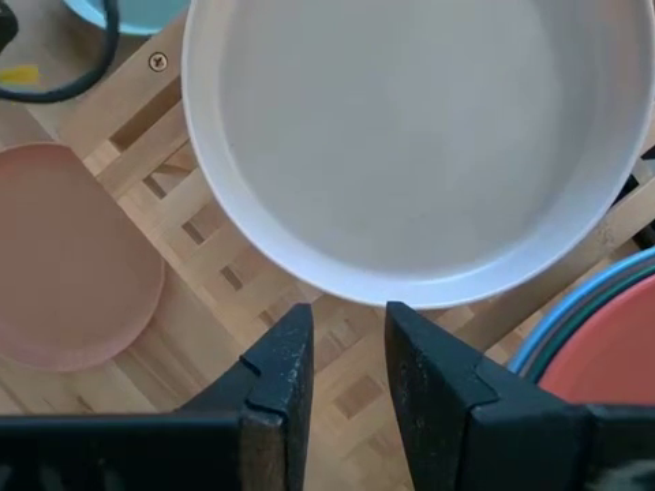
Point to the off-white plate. column 423, row 137
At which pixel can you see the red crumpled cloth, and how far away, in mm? I can't find the red crumpled cloth in this picture.
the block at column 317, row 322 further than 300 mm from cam I can't spot any block.
